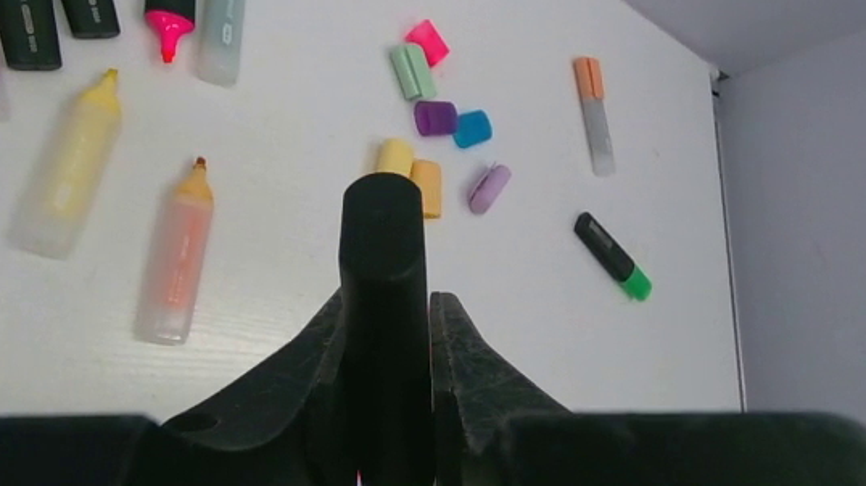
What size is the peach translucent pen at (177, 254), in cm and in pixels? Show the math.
Actual size ≈ 10.0 cm
Edge pixels: (161, 341), (196, 160)
Size in pixels = √((196 - 161)² + (341 - 160)²) = 184 px
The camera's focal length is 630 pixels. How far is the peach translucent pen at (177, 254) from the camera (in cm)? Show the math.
Depth = focal length × actual size / size in pixels = 630 × 10.0 / 184 = 34.2 cm
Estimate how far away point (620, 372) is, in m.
0.571
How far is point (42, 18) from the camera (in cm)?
30.7
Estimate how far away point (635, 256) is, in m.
0.622
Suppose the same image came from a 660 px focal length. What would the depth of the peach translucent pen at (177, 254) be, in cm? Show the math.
Depth = focal length × actual size / size in pixels = 660 × 10.0 / 184 = 35.9 cm
